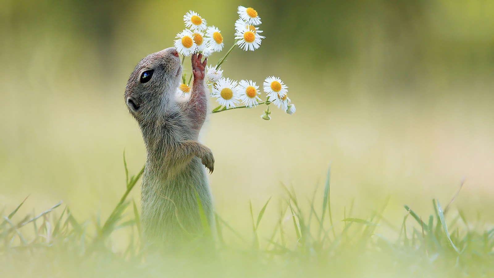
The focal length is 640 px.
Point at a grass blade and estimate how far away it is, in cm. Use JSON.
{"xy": [444, 225], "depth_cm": 42.9}
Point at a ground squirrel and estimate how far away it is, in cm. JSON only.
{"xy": [170, 147], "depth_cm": 47.9}
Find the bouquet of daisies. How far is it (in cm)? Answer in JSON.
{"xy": [215, 74], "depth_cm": 48.6}
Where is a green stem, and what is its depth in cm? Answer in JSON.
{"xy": [237, 107], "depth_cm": 47.3}
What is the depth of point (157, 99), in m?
0.495
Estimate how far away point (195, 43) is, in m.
0.466
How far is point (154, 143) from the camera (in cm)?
49.3
